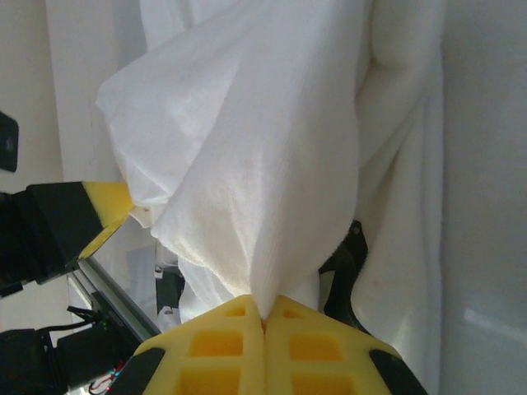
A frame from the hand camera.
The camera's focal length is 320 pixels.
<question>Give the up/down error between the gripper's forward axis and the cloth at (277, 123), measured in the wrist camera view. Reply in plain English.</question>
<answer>Viewed through the wrist-mounted camera, the cloth at (277, 123) is displaced vertically from the gripper's boresight by 2.1 in up.</answer>
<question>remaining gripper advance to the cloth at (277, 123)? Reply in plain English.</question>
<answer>Looking down the gripper's axis, the fingertips are behind the cloth at (277, 123) by 0.4 in.</answer>
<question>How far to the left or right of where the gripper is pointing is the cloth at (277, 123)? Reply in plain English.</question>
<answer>Lining my fingers up with the cloth at (277, 123) takes a sideways move of 0.1 in to the right.</answer>
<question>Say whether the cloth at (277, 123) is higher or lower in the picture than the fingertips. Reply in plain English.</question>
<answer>In the picture, the cloth at (277, 123) appears higher than the fingertips.</answer>
